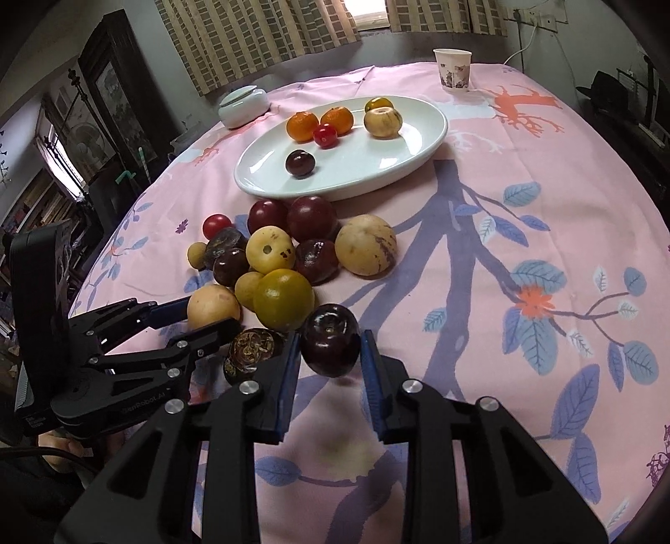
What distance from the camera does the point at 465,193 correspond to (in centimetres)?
19.3

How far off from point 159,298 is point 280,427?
247 mm

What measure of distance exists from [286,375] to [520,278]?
151 millimetres

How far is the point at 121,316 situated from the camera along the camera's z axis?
14.7cm

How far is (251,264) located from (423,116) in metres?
0.27

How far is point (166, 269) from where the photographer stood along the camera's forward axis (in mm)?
266

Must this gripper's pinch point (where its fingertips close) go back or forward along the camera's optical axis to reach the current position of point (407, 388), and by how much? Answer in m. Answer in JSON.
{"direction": "back", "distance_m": 0.056}

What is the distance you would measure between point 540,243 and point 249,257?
22.0 centimetres

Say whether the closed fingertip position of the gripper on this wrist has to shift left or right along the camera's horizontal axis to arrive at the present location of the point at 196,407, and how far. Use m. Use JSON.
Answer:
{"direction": "left", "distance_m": 0.044}

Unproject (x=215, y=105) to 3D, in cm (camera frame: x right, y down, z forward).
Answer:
(-70.2, -101.3, 119.5)

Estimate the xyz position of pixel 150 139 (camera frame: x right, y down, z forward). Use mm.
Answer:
(-1206, -887, 1220)

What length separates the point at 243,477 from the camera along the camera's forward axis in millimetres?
41

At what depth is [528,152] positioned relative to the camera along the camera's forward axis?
0.643 feet

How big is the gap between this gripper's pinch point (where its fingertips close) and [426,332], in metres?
0.06

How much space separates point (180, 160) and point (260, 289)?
0.59 m

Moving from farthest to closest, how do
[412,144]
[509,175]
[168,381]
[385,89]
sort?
[385,89]
[412,144]
[509,175]
[168,381]

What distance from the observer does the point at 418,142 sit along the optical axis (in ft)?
0.82

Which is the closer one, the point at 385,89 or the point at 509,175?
the point at 509,175

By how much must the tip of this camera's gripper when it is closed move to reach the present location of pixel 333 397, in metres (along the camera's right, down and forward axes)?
(0.000, 0.034, 0.005)

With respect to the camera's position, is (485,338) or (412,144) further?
(412,144)

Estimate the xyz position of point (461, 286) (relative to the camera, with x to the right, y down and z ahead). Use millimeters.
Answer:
(83, 8, 149)

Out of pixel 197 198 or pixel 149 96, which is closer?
pixel 197 198

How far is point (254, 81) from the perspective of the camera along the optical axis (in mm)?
1046

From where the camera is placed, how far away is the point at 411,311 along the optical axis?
0.496 ft

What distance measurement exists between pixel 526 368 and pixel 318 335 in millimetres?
115

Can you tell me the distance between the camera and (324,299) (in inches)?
6.95

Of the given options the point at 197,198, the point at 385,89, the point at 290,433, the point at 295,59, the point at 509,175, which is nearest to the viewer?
the point at 290,433
